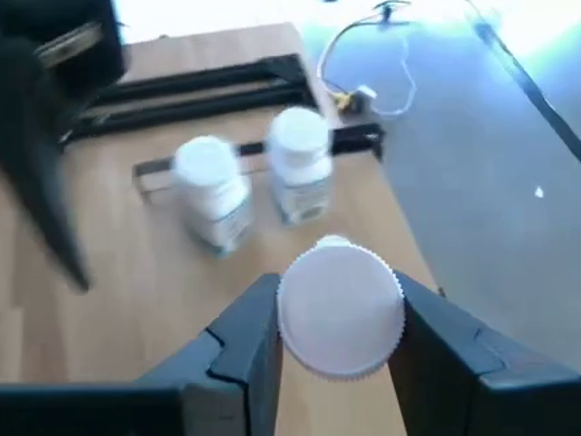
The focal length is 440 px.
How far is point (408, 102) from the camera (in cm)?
186.9
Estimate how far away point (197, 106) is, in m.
0.596
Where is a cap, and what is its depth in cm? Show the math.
Pixel: (340, 290)
Opposite edges: (293, 263), (386, 356)
Apparent size = √((386 - 293)² + (356 - 263)²) = 132 px
True size ≈ 2.5 cm
Depth = focal length × true size / apparent size = 440 × 2.5 / 132 = 8.3 cm
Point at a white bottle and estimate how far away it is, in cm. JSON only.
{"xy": [298, 141], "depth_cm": 29.0}
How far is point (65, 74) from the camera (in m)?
0.169
